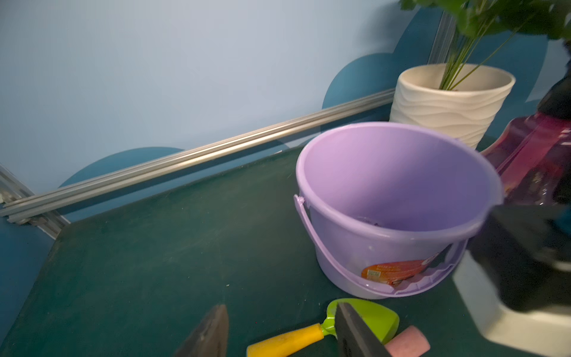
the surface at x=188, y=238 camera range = 405mm.
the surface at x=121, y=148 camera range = 465mm.
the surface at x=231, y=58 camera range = 444mm.
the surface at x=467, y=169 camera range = 229mm.
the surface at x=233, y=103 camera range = 500mm.
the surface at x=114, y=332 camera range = 298mm.
